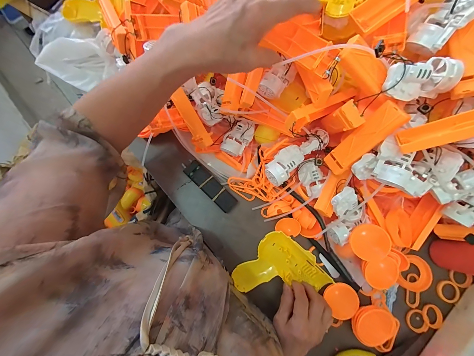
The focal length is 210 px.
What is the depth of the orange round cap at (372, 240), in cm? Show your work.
Opposite edges: (348, 242), (391, 242)
Physical size ~ 6.7 cm
Apparent size = 391 - 348 = 43 px
Depth = focal length * physical size / apparent size = 210 * 6.7 / 43 = 32.7 cm
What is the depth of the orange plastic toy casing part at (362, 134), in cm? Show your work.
Opposite edges: (328, 167), (400, 108)
Physical size ~ 12.4 cm
Apparent size = sqrt((400 - 328)**2 + (167 - 108)**2) = 93 px
Depth = focal length * physical size / apparent size = 210 * 12.4 / 93 = 28.0 cm
